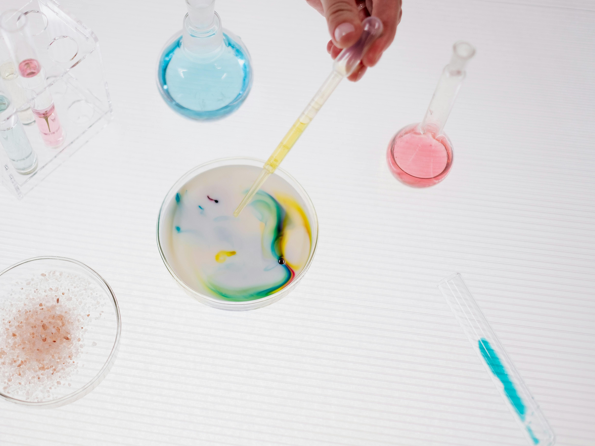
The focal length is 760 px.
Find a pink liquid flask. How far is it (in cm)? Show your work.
Position in the image: (428, 136)
Endpoints: (407, 184), (467, 43)
Apparent size = √((467 − 407)² + (184 − 43)²) = 153 px
Actual size ≈ 9.5 cm
Depth = focal length × actual size / apparent size = 760 × 9.5 / 153 = 47.2 cm
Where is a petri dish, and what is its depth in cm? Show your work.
Position in the image: (237, 242)
Endpoints: (157, 219), (314, 250)
Apparent size = √((314 − 157)² + (250 − 219)²) = 160 px
Actual size ≈ 9.0 cm
Depth = focal length × actual size / apparent size = 760 × 9.0 / 160 = 42.8 cm
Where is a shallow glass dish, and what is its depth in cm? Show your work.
Position in the image: (253, 274)
Endpoints: (162, 259), (314, 208)
Apparent size = √((314 − 162)² + (259 − 208)²) = 160 px
Actual size ≈ 9.1 cm
Depth = focal length × actual size / apparent size = 760 × 9.1 / 160 = 43.2 cm
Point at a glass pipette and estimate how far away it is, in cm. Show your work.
Position in the image: (317, 102)
Endpoints: (234, 216), (378, 20)
Apparent size = √((378 − 234)² + (216 − 20)²) = 243 px
Actual size ≈ 13.2 cm
Depth = focal length × actual size / apparent size = 760 × 13.2 / 243 = 41.3 cm
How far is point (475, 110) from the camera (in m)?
0.50
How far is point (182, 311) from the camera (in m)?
0.44
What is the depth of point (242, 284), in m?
0.42
